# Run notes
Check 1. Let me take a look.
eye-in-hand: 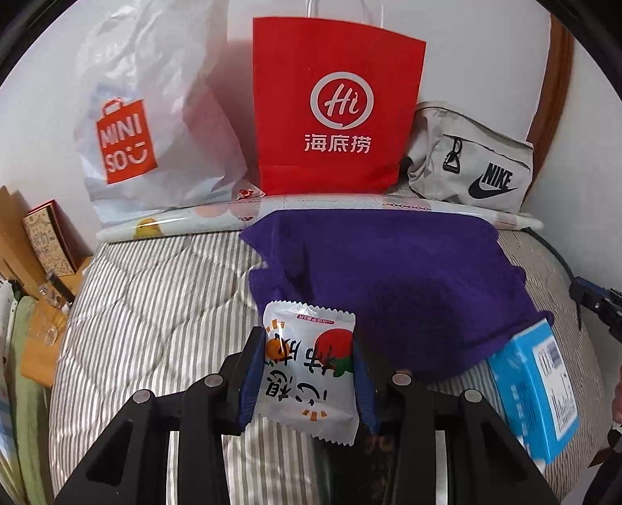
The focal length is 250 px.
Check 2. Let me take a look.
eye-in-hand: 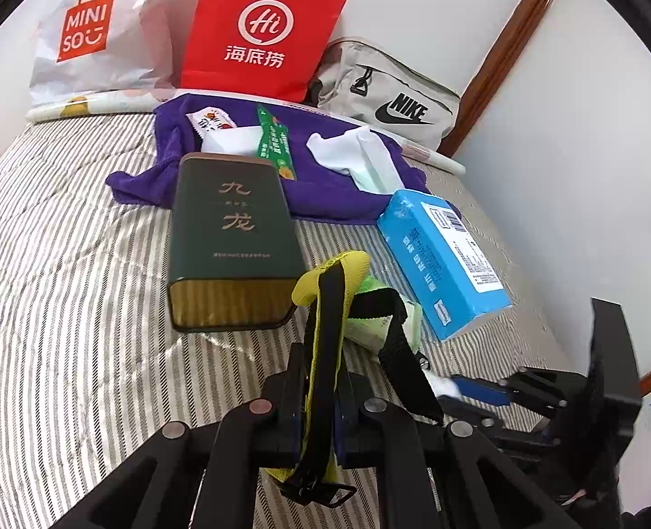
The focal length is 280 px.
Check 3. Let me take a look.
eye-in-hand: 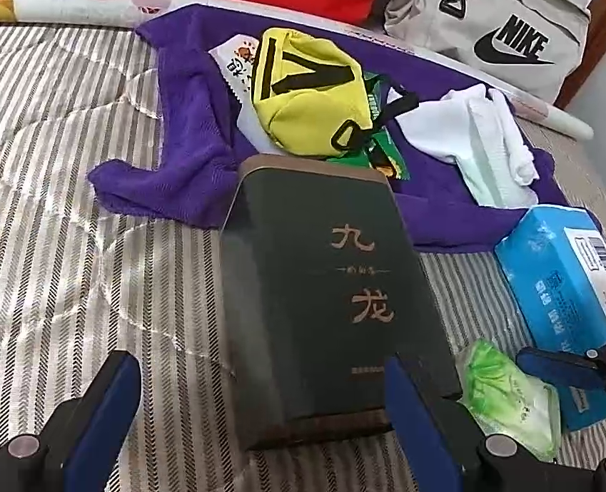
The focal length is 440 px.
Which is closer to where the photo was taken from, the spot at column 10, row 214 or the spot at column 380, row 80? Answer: the spot at column 10, row 214
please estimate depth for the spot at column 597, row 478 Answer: 6.6 centimetres
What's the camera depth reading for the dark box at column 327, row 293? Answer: 16.6 centimetres
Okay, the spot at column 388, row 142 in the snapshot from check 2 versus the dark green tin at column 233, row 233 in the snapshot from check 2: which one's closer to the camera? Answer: the dark green tin at column 233, row 233 in the snapshot from check 2
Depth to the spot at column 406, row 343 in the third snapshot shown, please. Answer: 16.5 centimetres
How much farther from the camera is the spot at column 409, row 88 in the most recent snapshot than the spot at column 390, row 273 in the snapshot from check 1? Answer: 12.5 centimetres
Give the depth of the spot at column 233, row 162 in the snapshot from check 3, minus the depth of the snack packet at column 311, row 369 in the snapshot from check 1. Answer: 11.7 centimetres
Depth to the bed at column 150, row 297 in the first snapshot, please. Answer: 24.5 centimetres
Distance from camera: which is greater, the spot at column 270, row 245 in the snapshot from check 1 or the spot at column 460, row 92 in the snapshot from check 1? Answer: the spot at column 460, row 92 in the snapshot from check 1
